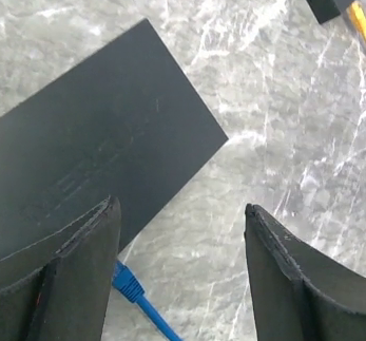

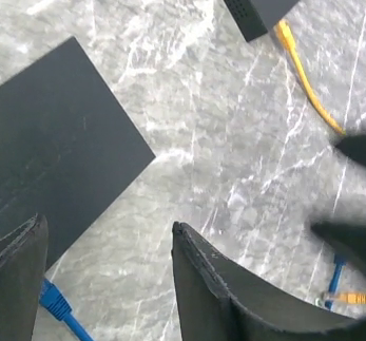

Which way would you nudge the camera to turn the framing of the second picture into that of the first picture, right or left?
Left
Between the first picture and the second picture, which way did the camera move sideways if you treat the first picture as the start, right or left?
Right
